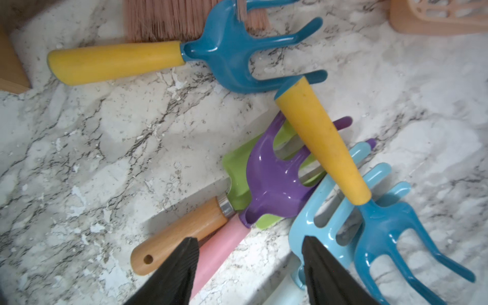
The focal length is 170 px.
### If the photo were a map with north at the top, would the yellow handle at (87,65) be south of the wooden handle at (206,218)?
no

### Of two statements, 'the yellow handle at (87,65) is left of the centre' and 'the yellow handle at (87,65) is right of the centre', which is false, the second or the first?
the second

### If a tool must reach the wooden handle at (206,218) from the side not facing the yellow handle at (87,65), is that right or left, from the camera's view?
right

